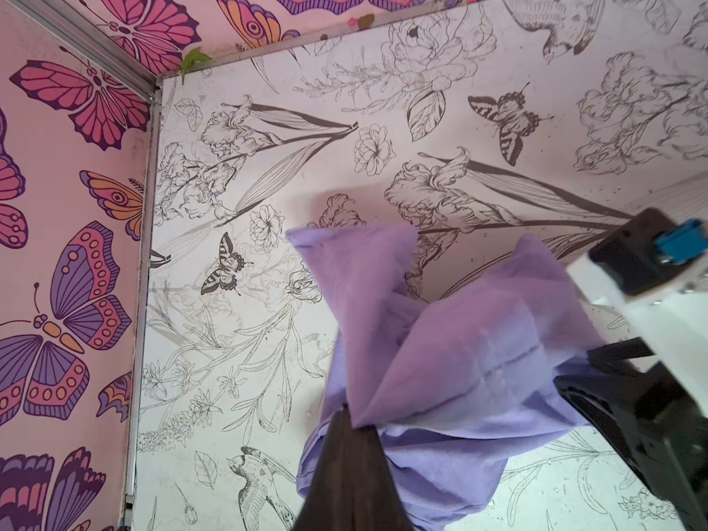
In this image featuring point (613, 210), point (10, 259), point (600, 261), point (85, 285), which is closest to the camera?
point (600, 261)

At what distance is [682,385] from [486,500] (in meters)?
0.216

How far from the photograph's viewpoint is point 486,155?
35.0 cm

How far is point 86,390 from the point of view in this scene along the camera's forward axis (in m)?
0.441

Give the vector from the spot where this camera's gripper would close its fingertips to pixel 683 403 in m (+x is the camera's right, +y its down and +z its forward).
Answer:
(0.170, 0.018, 0.058)

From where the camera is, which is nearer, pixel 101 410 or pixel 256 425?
pixel 256 425

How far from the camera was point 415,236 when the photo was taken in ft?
1.100

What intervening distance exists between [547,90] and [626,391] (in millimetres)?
312

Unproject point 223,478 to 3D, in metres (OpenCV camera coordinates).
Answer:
(-0.171, 0.262, 0.397)

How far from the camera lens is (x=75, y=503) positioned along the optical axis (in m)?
0.424

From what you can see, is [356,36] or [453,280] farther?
[356,36]

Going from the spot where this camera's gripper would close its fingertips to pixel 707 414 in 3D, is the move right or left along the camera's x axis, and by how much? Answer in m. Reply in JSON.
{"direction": "right", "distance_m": 0.172}

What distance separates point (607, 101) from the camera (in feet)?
1.057

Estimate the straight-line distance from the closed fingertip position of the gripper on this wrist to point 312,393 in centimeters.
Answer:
30.3

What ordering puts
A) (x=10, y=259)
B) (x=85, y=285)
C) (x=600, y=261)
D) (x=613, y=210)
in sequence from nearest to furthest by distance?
(x=600, y=261), (x=613, y=210), (x=10, y=259), (x=85, y=285)

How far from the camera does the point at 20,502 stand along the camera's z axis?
1.207ft

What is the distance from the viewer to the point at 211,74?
1.535 feet

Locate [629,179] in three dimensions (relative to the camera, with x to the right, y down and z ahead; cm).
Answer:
(28.8, -8.4, 31.0)

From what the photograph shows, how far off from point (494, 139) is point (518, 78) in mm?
74

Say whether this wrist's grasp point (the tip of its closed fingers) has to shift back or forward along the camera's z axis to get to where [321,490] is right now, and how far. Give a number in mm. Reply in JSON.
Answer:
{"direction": "back", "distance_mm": 31}

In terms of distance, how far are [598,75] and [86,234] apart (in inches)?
27.60

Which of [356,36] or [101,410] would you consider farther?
[101,410]

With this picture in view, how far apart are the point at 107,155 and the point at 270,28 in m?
0.321

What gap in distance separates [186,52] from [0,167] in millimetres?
288

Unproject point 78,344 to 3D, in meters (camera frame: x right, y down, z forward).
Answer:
(-0.398, 0.107, 0.432)

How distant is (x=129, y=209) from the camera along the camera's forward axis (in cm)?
51.1

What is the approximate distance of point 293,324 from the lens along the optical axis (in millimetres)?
394
